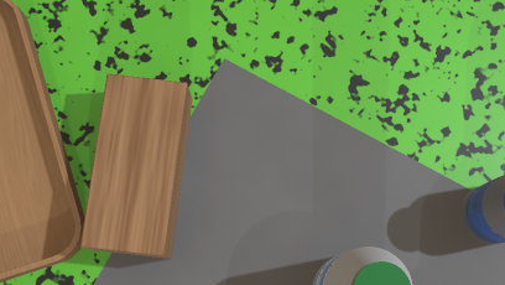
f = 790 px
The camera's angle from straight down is 11 deg.
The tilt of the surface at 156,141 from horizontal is 0 deg.
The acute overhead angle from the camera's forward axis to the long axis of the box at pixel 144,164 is 7 deg.
